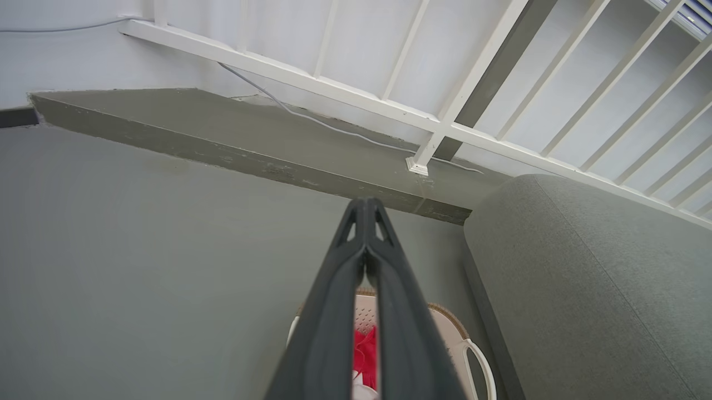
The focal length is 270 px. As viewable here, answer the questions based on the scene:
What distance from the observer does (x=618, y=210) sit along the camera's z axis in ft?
1.648

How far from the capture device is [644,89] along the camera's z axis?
0.836 meters

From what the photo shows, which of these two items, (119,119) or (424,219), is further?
(424,219)

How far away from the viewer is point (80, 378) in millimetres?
341

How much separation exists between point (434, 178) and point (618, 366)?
64.4 cm

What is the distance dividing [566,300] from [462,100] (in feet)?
1.771

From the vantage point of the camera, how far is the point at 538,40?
33.47 inches

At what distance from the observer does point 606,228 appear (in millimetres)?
448

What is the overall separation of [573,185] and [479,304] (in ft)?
1.046

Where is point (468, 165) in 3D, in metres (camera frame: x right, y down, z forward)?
(0.456, -0.101, 1.077)

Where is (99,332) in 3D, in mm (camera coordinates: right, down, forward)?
(-380, 212, 385)

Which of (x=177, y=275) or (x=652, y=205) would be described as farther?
(x=652, y=205)

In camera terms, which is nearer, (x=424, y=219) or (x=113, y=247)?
(x=113, y=247)

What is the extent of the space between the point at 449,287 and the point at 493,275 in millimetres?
152

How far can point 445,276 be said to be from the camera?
0.696 metres

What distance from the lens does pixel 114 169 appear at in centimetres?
59.6

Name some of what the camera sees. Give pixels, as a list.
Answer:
- basket (445, 322)

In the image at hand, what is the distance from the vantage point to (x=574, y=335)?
1.242 ft
